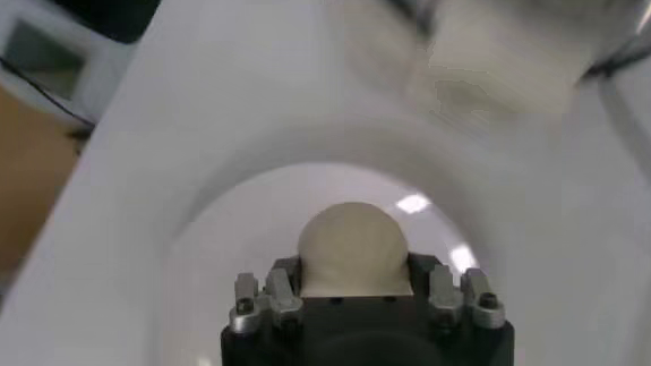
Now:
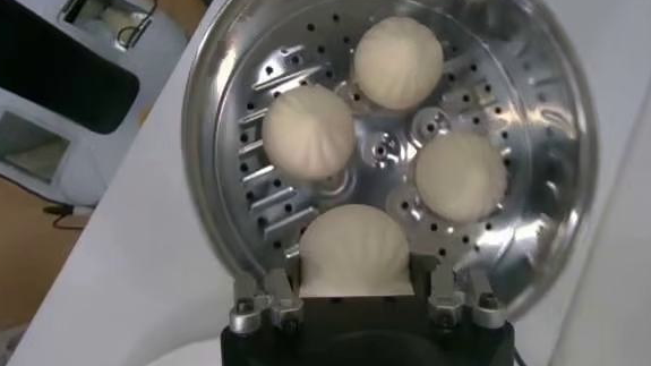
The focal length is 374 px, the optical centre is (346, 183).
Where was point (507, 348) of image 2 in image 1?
on the gripper
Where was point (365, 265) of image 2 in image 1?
moved
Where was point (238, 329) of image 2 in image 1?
on the gripper
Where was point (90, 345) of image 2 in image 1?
[149, 182]
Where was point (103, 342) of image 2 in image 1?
[164, 180]
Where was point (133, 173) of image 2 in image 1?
out of view
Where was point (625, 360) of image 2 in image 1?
out of view
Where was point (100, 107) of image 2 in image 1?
[121, 11]
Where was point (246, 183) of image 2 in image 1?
out of view
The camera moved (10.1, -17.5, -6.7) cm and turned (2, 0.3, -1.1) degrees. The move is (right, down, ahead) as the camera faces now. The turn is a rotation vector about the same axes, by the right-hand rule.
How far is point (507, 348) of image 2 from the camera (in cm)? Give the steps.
In image 1: it moves with the camera, so can't triangulate
Depth ≈ 14.1 cm
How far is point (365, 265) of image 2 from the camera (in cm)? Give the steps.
In image 1: it moved, so can't triangulate
Depth ≈ 22.7 cm
